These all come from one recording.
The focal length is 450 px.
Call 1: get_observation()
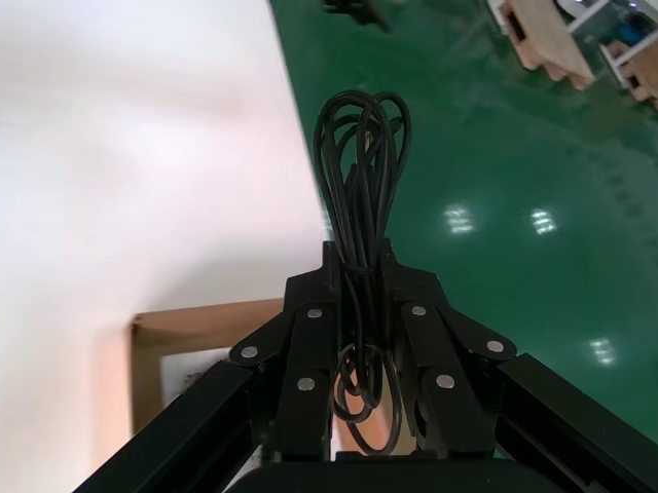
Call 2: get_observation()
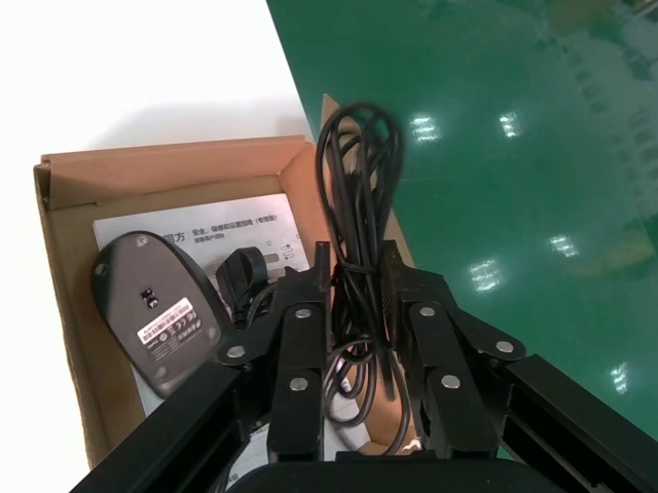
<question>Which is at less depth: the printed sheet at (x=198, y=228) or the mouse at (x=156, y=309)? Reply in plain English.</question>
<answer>That's the mouse.</answer>
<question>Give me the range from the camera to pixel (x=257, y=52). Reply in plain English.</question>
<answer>Looks like 411 mm.</answer>
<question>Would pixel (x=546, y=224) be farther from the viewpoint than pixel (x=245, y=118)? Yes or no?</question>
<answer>Yes.</answer>
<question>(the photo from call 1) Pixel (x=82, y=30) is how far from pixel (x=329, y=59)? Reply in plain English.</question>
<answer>Close to 1681 mm.</answer>
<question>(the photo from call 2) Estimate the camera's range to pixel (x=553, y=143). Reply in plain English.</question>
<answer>The depth is 2203 mm.</answer>
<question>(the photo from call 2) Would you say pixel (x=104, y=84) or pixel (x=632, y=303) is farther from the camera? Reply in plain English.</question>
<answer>pixel (x=632, y=303)</answer>
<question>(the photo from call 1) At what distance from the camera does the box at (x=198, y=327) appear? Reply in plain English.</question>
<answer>356 mm from the camera.</answer>
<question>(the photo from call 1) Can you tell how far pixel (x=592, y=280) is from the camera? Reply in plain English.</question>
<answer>Looks like 2264 mm.</answer>
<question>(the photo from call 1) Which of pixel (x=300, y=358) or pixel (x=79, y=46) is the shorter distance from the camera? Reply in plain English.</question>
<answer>Pixel (x=300, y=358), it seems.</answer>
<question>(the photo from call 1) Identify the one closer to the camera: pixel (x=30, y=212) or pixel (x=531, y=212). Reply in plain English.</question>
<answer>Pixel (x=30, y=212), it seems.</answer>
